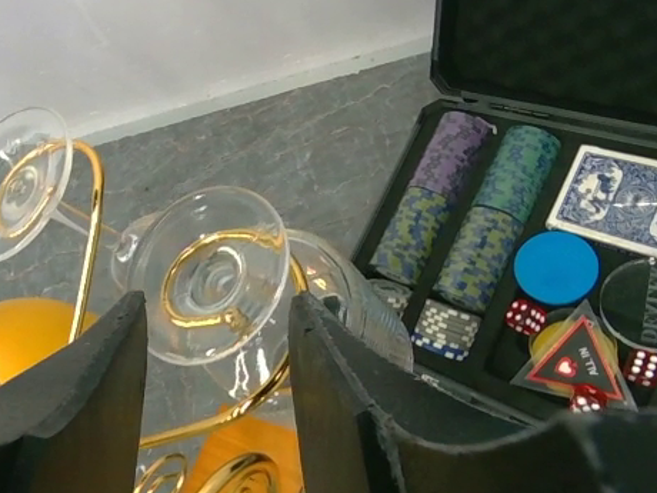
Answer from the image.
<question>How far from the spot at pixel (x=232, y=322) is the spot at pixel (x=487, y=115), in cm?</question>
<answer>roughly 37.9 centimetres</answer>
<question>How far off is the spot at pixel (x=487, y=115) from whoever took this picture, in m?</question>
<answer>roughly 0.499 metres</answer>
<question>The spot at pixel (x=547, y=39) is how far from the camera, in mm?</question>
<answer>roughly 469 millimetres</answer>
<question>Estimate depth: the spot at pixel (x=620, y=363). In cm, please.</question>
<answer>roughly 41.1 centimetres</answer>
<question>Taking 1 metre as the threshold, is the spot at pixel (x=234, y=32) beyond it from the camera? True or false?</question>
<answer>false</answer>
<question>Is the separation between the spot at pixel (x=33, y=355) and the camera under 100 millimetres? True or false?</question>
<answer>false</answer>
